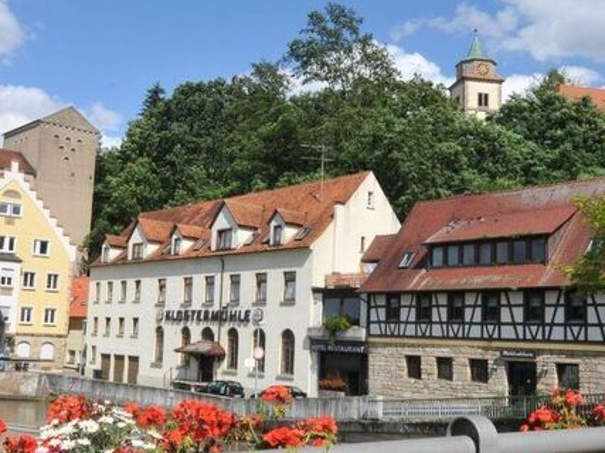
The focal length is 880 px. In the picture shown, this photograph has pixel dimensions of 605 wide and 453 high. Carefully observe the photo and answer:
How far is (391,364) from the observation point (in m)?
37.0

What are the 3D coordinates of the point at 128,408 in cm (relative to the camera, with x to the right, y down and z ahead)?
(-101, 106, 504)

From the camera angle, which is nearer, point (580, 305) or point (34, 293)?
point (580, 305)

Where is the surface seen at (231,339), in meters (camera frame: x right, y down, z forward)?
(-3.60, 5.72, 44.36)

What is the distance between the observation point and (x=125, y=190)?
7011 cm

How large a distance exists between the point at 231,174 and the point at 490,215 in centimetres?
3056

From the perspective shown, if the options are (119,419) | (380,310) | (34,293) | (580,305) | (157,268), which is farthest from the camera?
(34,293)

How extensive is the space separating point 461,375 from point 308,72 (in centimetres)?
3905

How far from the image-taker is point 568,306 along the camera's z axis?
31138 mm

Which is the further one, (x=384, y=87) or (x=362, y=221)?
(x=384, y=87)

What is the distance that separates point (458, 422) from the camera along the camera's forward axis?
391 cm

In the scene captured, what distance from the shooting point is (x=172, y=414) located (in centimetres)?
497

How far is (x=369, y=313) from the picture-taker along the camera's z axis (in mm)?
38463

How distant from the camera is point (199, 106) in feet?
252

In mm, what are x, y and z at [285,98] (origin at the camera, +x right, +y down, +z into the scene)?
(-1419, -10590, 72654)

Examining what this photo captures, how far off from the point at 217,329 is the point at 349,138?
65.1 feet

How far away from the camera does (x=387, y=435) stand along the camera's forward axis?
28.4 metres

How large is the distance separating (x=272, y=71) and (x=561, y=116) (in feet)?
93.8

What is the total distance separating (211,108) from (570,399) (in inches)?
2839

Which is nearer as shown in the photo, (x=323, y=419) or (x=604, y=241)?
(x=323, y=419)

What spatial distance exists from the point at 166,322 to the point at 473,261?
20183 millimetres

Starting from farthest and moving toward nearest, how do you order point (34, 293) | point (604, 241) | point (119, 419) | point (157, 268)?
point (34, 293)
point (157, 268)
point (604, 241)
point (119, 419)

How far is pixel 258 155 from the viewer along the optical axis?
202ft
